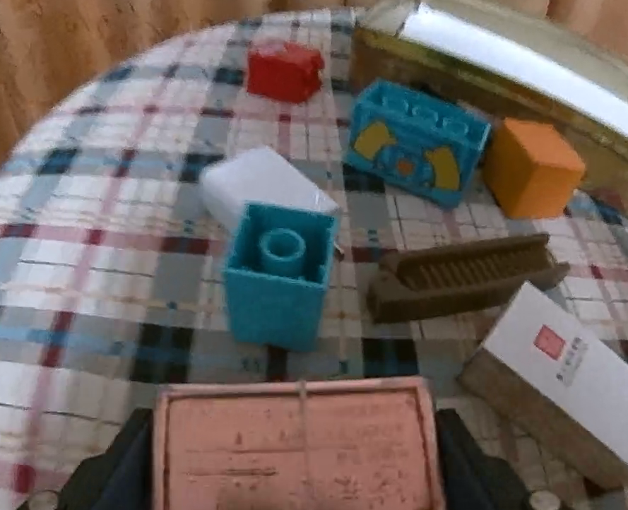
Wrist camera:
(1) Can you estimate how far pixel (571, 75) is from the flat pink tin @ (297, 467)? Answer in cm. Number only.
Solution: 43.6
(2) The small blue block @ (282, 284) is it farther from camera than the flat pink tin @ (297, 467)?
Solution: Yes
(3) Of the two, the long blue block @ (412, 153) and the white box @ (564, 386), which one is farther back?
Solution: long blue block
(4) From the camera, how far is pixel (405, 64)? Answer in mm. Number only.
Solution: 252
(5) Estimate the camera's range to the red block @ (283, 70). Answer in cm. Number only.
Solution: 25.6
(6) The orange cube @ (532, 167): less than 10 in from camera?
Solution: Yes
